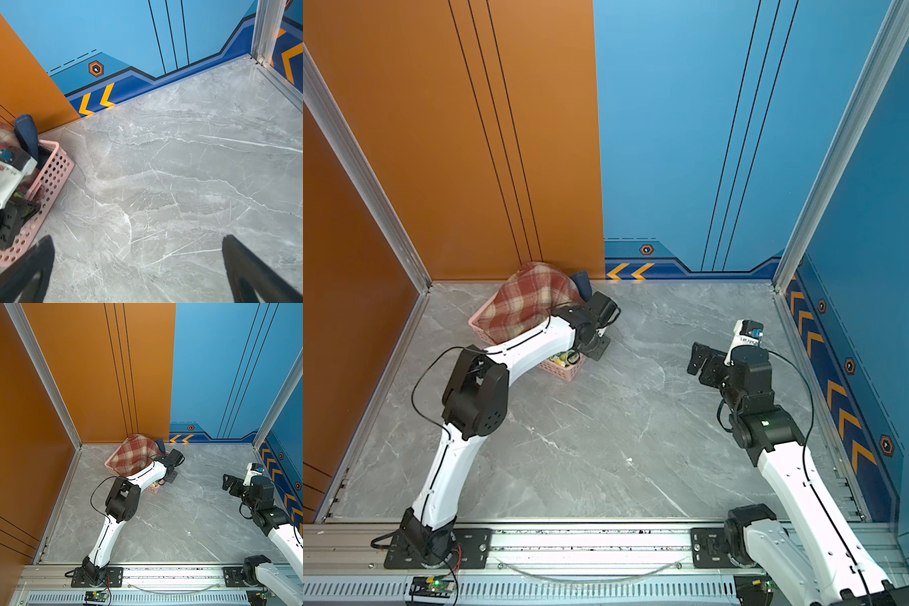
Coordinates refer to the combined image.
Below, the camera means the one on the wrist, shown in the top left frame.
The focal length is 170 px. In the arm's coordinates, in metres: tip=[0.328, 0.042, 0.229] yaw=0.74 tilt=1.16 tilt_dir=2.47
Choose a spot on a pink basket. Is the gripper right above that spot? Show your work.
Pink basket: pixel (53, 170)
Spot straight below the gripper: (186, 272)
Gap right in the image: about -0.274 m
Gap up in the image: about 0.194 m
Image right, in the arm's axes = (cos(yaw), sin(yaw)) = (cos(0.74), sin(0.74)) = (0.738, 0.674)
Image up, in the arm's axes = (-sin(yaw), cos(yaw)) = (-0.674, 0.738)
Move = gap right * image right + gap up * image up = -0.274 * (0.738, 0.674) + 0.194 * (-0.674, 0.738) = (-0.333, -0.042) m
Target = tip + move = (0.328, 0.042) + (-0.333, -0.042) = (-0.005, 0.000) m
Length of the move = sqrt((-0.333)^2 + (-0.042)^2) = 0.336 m
Lined up (within 0.02 m)? 0.336 >= 0.02, so no
